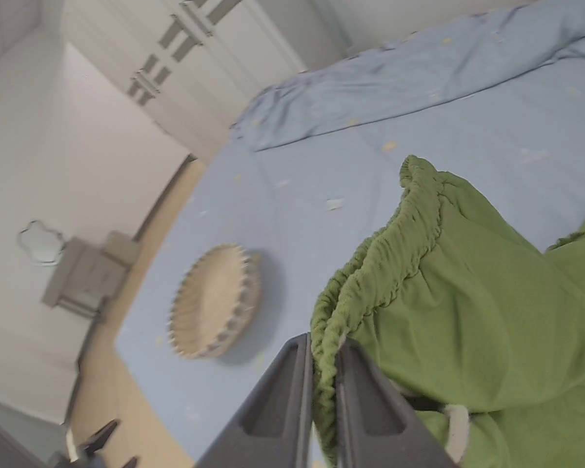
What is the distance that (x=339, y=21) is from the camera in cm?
120.0

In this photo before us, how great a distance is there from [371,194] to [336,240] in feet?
0.399

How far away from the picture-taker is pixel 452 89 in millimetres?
458

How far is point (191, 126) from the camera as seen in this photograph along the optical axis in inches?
71.79

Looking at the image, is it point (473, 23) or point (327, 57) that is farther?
point (327, 57)

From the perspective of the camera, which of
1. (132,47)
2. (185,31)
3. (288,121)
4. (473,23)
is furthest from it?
(132,47)

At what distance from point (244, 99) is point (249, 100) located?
0.094 feet

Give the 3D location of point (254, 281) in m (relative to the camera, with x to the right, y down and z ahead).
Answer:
(-0.077, 0.097, 0.513)

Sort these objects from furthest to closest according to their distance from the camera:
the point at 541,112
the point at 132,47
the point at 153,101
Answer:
the point at 153,101 → the point at 132,47 → the point at 541,112

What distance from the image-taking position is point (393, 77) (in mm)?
564

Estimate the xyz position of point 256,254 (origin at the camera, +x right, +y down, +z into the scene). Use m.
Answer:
(-0.098, 0.055, 0.689)

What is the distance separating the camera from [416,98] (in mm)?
521

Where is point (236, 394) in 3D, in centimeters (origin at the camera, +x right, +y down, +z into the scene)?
(-12.5, 34.3, 49.7)

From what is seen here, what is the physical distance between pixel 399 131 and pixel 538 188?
34.2cm

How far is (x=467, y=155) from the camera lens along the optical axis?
1.252 feet

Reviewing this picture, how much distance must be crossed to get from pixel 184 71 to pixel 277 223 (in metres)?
1.305

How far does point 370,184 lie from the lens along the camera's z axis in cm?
52.1

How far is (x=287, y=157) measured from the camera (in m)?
0.845

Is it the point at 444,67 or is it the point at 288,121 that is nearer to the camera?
the point at 444,67

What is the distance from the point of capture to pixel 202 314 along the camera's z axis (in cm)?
66.2

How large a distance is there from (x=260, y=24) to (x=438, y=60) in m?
0.901

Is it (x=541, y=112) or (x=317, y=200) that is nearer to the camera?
(x=541, y=112)

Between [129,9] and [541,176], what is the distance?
73.40 inches
